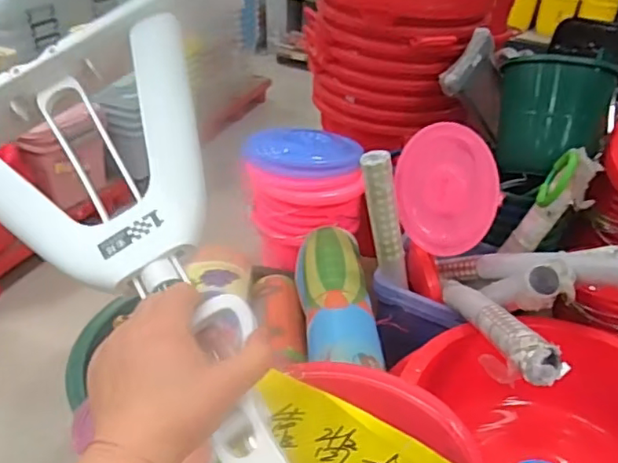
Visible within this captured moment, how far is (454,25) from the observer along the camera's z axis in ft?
5.64

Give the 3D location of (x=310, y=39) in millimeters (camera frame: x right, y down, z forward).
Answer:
(15, -582, 1929)

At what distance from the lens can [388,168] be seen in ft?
4.43

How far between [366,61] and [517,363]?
114.2 cm

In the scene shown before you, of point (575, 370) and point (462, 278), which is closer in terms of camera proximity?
point (575, 370)

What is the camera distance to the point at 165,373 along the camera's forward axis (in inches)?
13.26

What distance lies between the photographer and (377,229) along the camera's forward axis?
1426mm

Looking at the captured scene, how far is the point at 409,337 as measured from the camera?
144.5cm

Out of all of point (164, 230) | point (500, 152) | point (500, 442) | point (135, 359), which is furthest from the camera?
point (500, 152)

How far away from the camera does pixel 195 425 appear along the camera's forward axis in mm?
333

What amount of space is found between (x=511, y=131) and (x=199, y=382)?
1.53 m

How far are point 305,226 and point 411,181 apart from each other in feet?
1.23

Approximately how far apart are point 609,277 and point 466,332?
322mm

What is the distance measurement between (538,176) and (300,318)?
75.1 cm

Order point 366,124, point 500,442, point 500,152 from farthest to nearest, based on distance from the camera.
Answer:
point 366,124 → point 500,152 → point 500,442

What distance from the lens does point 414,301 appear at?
4.795ft

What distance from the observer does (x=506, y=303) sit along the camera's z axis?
1256 millimetres

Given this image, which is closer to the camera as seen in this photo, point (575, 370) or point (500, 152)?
point (575, 370)

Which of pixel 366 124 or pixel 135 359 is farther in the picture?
pixel 366 124

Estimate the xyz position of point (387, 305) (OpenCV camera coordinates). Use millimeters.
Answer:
(215, 203, 1541)

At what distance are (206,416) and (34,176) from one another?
2019 millimetres

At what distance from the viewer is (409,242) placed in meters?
1.59

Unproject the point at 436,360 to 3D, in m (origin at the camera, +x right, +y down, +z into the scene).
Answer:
(0.279, 0.280, 1.215)
